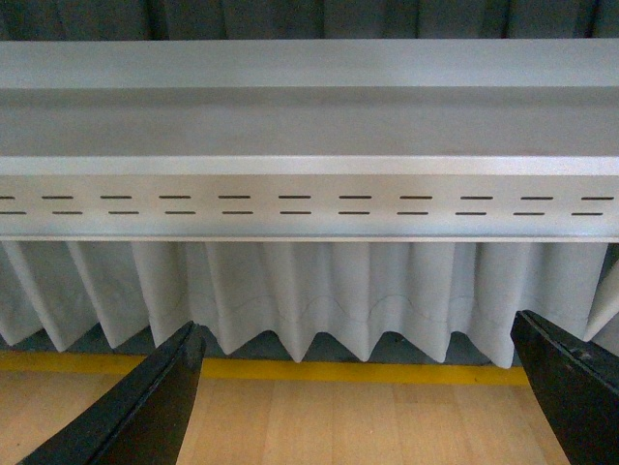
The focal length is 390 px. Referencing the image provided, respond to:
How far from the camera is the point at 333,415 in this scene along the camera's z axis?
73.1cm

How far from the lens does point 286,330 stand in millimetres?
744

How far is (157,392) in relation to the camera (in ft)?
0.25

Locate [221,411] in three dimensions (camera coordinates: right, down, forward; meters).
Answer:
(-0.170, 0.333, 0.734)

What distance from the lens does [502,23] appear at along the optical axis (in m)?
0.55

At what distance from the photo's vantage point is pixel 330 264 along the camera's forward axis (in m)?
0.74

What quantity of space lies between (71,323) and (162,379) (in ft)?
2.86

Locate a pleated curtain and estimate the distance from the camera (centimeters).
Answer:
(319, 291), 74.5 centimeters

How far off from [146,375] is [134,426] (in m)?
0.01

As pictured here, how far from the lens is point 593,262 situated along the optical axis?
64.7 cm

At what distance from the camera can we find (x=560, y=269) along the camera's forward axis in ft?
2.21

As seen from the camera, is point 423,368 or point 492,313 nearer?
point 492,313

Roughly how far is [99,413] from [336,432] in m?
0.72

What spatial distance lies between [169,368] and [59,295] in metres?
0.82

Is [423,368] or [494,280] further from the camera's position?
[423,368]

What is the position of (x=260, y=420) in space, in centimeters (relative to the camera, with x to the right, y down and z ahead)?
(-9.2, 34.4, 71.9)

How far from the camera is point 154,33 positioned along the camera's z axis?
59.2cm
